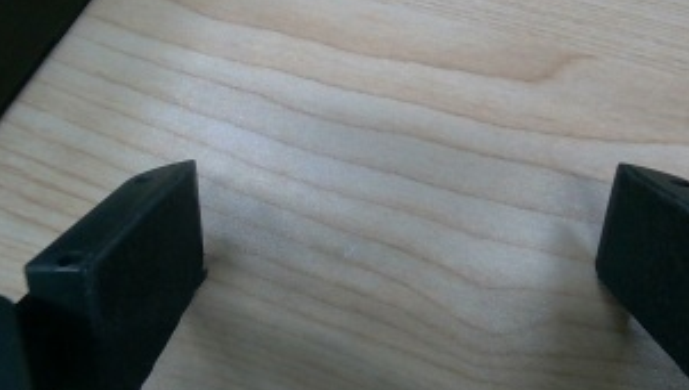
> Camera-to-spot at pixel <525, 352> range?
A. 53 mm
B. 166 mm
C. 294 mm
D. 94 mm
D
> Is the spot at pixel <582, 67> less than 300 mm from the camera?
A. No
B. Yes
B
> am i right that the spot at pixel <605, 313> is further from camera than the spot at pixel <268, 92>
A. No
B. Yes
A
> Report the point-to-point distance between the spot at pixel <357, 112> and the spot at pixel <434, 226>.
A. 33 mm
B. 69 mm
A
